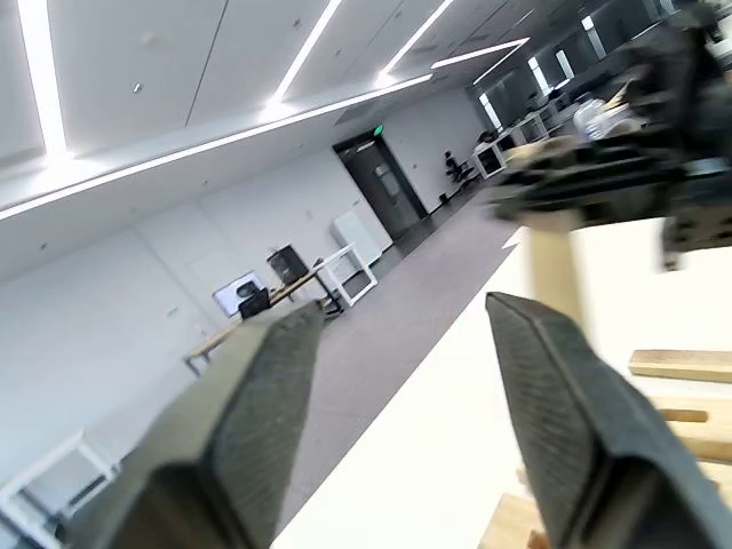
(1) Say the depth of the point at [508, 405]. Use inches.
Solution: 3.4 in
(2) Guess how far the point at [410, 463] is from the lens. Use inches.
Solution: 14.9 in
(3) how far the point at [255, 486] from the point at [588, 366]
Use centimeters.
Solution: 6.5 cm
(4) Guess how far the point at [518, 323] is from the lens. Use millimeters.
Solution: 76 mm
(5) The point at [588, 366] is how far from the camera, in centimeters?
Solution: 6.1 cm
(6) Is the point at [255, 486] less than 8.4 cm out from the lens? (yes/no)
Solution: yes
